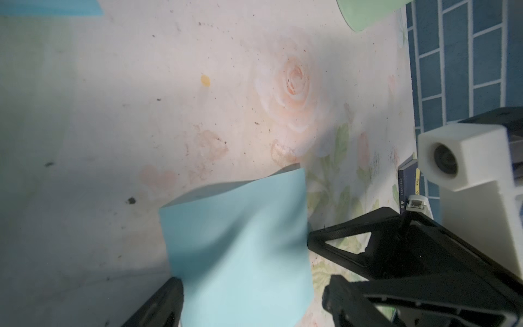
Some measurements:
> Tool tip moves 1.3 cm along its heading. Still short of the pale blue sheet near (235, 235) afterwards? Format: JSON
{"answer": true}
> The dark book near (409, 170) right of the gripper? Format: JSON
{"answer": true}
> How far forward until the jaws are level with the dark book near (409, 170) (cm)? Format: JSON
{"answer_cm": 27.7}
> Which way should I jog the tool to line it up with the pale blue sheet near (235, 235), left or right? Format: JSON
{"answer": "left"}
